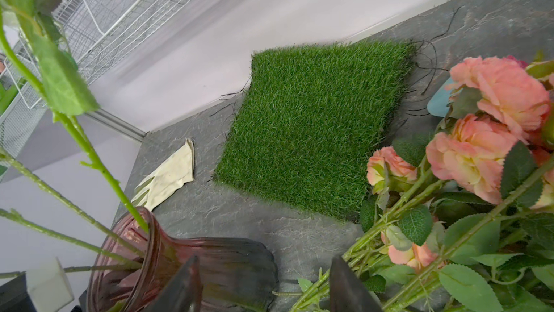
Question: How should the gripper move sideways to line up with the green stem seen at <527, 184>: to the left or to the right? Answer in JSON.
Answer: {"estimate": "right"}

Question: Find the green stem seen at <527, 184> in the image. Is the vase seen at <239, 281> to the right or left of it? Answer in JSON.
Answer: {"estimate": "left"}

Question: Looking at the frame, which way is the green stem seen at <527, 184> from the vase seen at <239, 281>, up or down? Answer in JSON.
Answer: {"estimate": "up"}

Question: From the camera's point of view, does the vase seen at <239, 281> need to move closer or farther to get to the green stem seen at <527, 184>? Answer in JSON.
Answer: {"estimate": "closer"}

